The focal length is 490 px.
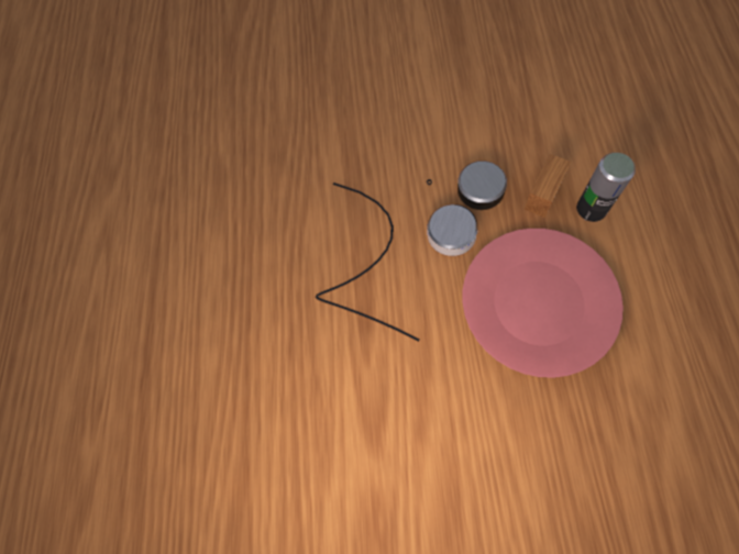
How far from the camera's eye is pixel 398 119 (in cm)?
95.2

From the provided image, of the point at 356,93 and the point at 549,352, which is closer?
the point at 549,352

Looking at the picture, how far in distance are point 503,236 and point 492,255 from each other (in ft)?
0.123

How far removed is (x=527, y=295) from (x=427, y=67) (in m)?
0.519

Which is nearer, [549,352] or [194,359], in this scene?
[549,352]

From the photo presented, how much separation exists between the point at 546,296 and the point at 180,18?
0.987 metres

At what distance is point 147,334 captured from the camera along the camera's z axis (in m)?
0.844

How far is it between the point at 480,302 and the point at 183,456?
51.4 centimetres

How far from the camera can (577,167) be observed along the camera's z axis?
34.20 inches

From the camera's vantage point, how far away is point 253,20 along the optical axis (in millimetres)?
1093

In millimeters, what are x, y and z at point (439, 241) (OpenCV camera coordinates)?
(118, -59, 807)

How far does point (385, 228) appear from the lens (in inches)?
34.15

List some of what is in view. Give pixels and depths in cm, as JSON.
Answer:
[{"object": "plate", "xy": [542, 302], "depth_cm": 78.0}, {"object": "can", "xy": [452, 230], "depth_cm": 81.2}]

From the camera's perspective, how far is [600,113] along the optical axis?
2.972ft

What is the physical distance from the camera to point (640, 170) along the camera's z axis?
85.2 centimetres

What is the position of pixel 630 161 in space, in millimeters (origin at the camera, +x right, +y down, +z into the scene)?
(394, -174, 712)

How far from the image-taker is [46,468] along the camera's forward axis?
2.560 feet

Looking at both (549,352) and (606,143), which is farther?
(606,143)
